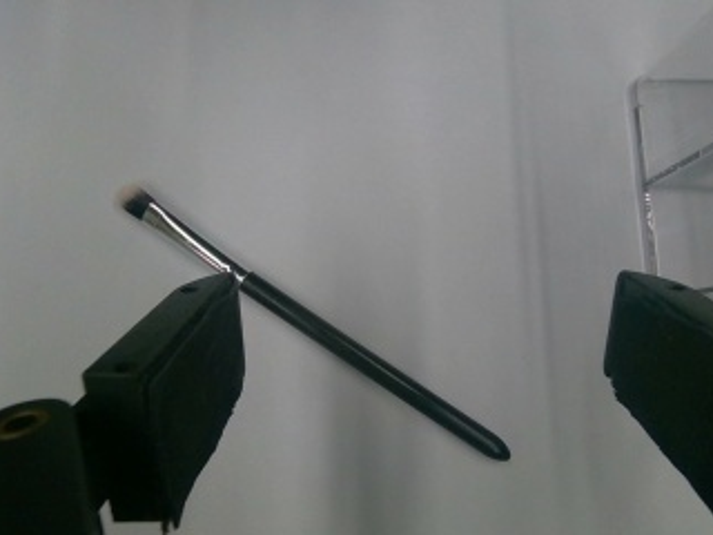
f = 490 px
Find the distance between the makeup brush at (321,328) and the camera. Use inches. around 6.3 inches
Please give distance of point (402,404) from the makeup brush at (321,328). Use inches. around 1.4 inches
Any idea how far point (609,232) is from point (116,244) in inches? around 6.8 inches
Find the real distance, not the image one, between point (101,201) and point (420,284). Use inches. around 4.5 inches
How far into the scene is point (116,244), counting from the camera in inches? around 6.6 inches
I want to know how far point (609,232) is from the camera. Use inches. around 6.7 inches
